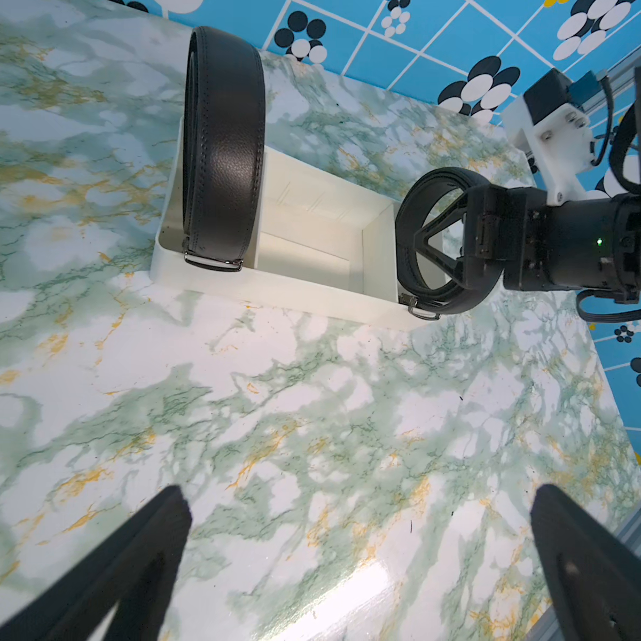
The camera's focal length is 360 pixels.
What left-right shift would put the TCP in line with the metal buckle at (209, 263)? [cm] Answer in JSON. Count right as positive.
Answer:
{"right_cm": -10.4}
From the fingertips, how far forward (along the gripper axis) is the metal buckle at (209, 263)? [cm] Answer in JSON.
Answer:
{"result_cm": 18.2}
